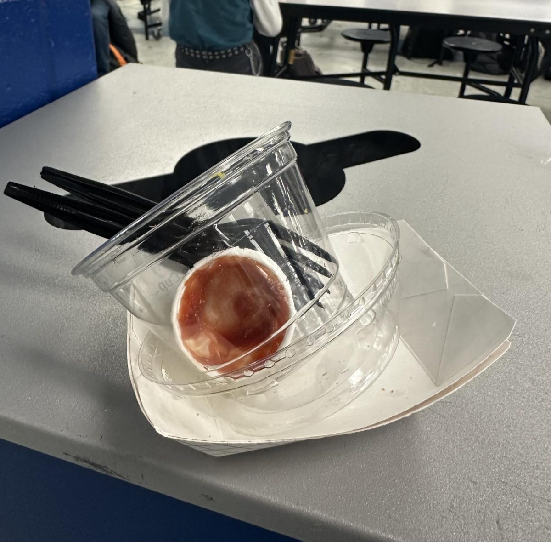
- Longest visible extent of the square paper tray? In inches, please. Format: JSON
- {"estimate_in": 7}
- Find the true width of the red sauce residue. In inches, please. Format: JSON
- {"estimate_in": 2}
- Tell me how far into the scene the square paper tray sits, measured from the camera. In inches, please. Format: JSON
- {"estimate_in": 13}
